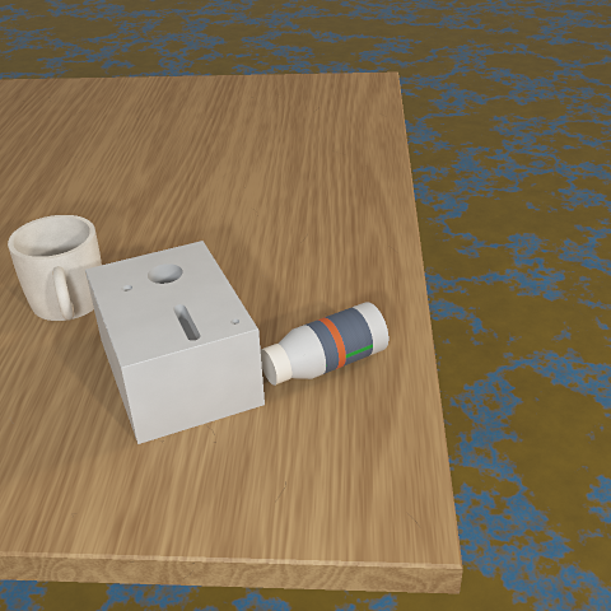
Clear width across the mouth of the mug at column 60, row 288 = 7 centimeters
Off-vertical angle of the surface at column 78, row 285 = 3°
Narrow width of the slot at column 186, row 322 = 1 centimeter
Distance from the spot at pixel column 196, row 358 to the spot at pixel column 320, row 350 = 10 centimeters
